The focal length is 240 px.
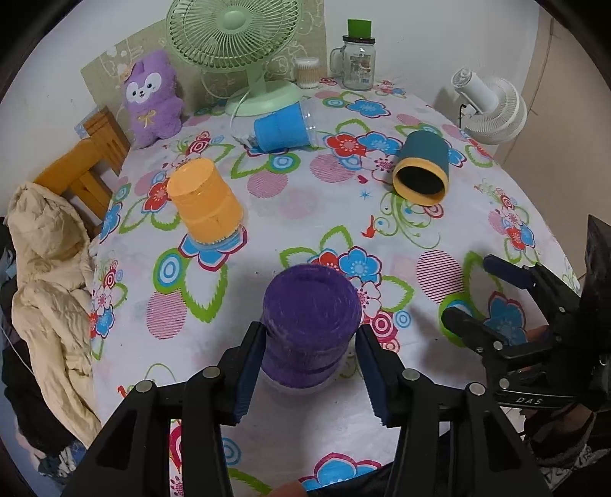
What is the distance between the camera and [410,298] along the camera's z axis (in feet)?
0.674

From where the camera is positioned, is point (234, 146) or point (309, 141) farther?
point (234, 146)

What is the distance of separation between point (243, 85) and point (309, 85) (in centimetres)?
16.8

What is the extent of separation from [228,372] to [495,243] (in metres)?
0.311

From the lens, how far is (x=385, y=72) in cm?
49.8

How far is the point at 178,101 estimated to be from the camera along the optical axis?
355 millimetres

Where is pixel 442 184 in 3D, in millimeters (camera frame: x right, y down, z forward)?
(159, -97, 234)

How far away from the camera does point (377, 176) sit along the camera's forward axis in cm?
28.0

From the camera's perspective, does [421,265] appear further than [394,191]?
No

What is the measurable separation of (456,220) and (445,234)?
3.3cm

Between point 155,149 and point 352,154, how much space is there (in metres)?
0.404

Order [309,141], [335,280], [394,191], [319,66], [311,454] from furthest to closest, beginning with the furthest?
[319,66], [309,141], [394,191], [311,454], [335,280]

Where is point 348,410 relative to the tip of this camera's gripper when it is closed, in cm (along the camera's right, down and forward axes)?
(3.4, 8.3, 3.5)

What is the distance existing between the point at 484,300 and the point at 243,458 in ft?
0.916

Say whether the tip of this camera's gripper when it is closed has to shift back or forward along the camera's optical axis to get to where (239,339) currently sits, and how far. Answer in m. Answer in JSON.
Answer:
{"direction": "forward", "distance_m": 0.069}

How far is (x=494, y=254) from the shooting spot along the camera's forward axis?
8.62 inches

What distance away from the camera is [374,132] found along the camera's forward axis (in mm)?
331

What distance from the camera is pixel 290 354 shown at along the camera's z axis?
11.7 centimetres

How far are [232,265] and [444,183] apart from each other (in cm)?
24.3

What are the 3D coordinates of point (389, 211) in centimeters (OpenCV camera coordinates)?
(9.3, -6.3, 25.2)

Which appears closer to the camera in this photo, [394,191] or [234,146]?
[394,191]

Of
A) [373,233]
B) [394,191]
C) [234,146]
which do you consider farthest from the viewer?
[234,146]

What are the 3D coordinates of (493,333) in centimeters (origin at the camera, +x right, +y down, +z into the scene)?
(11.9, 4.3, 11.1)

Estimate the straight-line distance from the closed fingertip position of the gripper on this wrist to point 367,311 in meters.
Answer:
0.090

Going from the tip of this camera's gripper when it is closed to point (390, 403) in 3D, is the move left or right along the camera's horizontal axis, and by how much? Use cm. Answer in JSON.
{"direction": "right", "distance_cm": 2.9}

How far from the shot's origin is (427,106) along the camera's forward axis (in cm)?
39.3

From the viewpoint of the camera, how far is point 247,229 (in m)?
0.253
